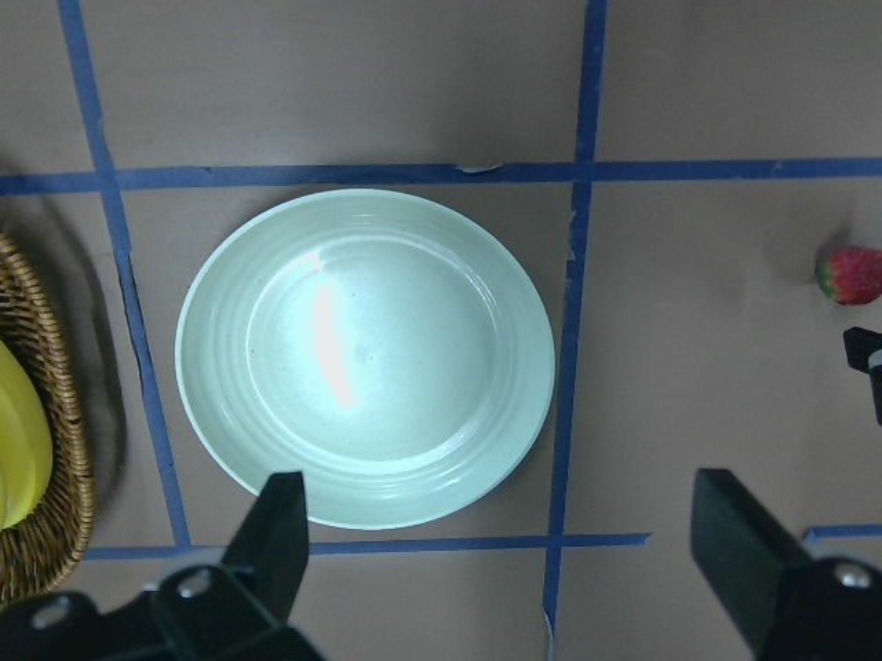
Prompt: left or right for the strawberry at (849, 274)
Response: Right.

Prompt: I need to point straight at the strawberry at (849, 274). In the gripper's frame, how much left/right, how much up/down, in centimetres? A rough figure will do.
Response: 19 cm to the right; 3 cm up.

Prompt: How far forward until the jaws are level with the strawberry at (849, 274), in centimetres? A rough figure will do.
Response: 19 cm.

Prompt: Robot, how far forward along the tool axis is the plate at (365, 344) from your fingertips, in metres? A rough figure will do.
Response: 0.19 m.

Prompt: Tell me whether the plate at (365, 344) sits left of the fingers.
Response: Yes.

